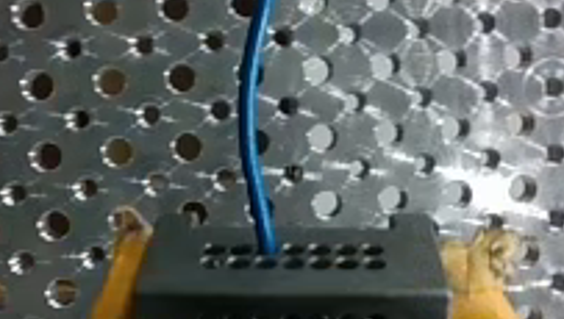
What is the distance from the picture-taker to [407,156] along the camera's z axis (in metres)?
0.249

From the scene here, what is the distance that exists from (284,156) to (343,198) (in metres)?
0.022

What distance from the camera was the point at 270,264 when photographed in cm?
11.4

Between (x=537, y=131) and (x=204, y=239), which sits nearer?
(x=204, y=239)

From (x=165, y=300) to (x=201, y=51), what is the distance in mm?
142

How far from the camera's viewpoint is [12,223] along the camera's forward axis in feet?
0.787

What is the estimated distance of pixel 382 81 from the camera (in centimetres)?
24.7

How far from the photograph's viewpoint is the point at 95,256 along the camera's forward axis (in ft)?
0.798

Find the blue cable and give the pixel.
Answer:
(251, 79)

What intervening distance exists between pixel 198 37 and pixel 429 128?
0.240ft

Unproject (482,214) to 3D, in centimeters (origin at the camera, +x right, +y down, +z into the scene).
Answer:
(6.1, 1.7, 25.2)

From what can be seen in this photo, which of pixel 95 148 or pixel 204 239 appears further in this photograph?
pixel 95 148

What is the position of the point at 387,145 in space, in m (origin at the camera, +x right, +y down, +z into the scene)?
(0.032, -0.004, 0.249)

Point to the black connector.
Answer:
[287,270]

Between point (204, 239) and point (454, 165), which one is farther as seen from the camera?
point (454, 165)

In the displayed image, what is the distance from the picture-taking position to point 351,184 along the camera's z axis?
248 millimetres

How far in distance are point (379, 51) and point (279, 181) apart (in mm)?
48

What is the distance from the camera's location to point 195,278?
0.366ft

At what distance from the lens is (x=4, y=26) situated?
0.237 metres
